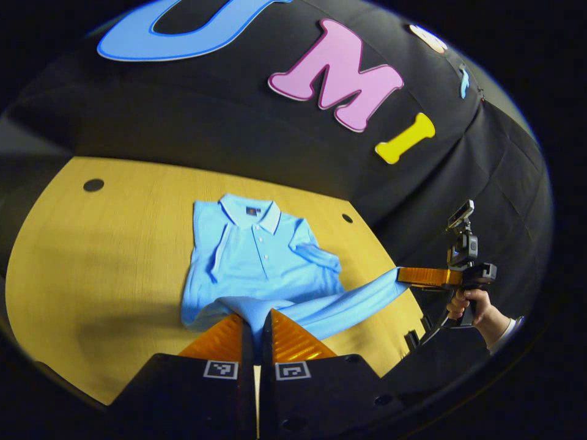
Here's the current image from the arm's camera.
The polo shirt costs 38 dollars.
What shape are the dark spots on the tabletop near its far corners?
They are round.
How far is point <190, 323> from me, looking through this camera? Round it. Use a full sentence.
The distance from the camera to point <190, 323> is 0.22 meters.
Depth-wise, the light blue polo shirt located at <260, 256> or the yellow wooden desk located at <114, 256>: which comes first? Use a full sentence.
Between the yellow wooden desk located at <114, 256> and the light blue polo shirt located at <260, 256>, the nearer to the camera turns out to be the yellow wooden desk.
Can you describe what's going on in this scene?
A light blue polo shirt lies on a wooden table while two grippers with orange fingers hold parts of it. A person's hand holds the gripper on the right. Behind the table is a black backdrop with large colorful letters.
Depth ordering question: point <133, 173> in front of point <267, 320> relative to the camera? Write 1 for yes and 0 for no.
0
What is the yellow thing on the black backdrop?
A letter I.
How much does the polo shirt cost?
The polo shirt costs 38 dollars.
